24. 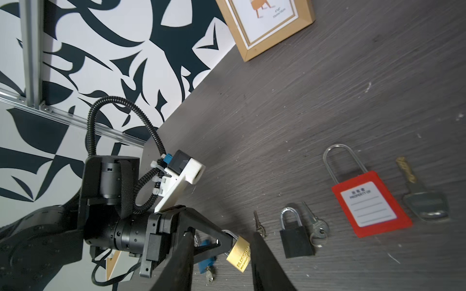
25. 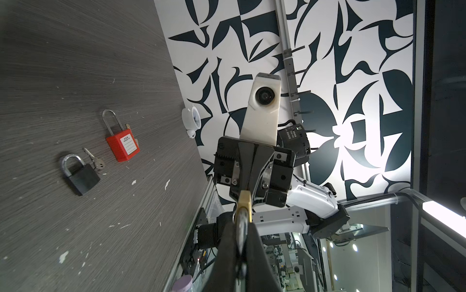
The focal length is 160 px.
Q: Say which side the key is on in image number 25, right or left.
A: Left
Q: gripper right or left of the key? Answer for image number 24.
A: Left
